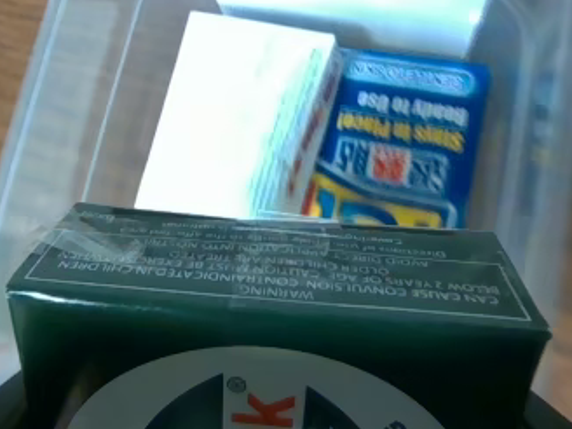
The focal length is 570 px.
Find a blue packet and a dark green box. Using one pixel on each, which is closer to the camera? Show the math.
Blue packet: pixel (396, 163), depth ≈ 19.0 cm
Dark green box: pixel (143, 285), depth ≈ 6.7 cm
Comparison: 6.7 < 19.0
Answer: dark green box
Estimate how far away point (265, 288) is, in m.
0.07
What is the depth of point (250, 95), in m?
0.18
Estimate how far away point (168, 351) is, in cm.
6.6
